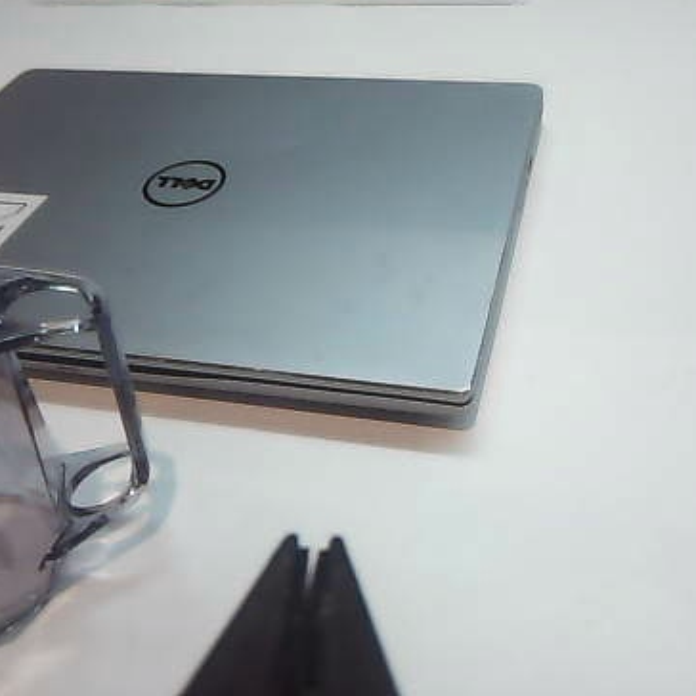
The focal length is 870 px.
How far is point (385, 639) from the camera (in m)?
0.25
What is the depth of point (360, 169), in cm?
41.9
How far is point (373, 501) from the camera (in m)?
0.29
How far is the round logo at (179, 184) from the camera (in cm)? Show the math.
Physical size ≈ 4.1 cm
Opposite edges: (142, 189), (225, 178)
Apparent size = √((225 - 142)² + (189 - 178)²) = 84 px
Depth = focal length · physical size / apparent size = 870 · 4.1 / 84 = 42.5 cm
